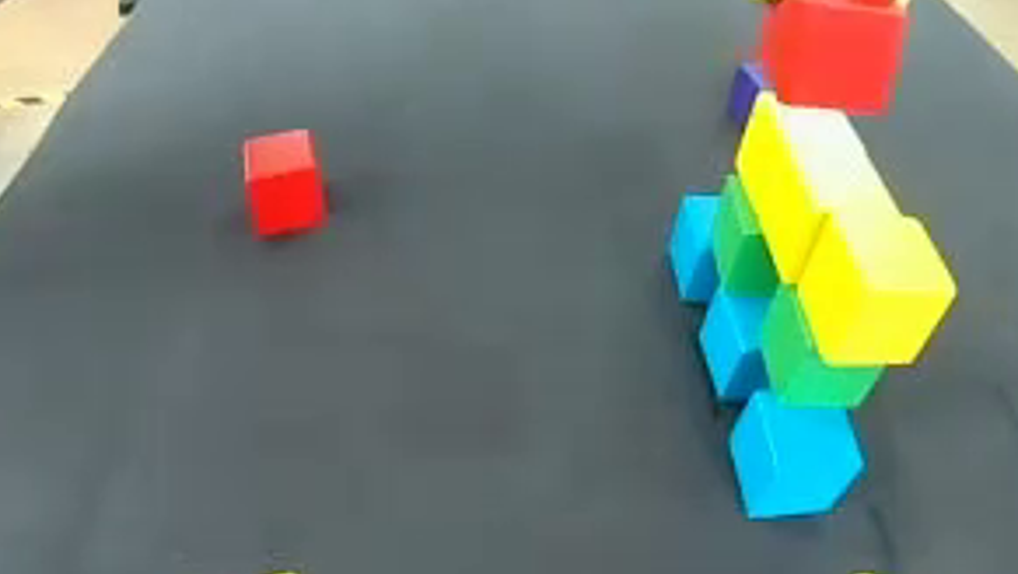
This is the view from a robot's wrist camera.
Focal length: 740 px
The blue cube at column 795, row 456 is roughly 40mm across.
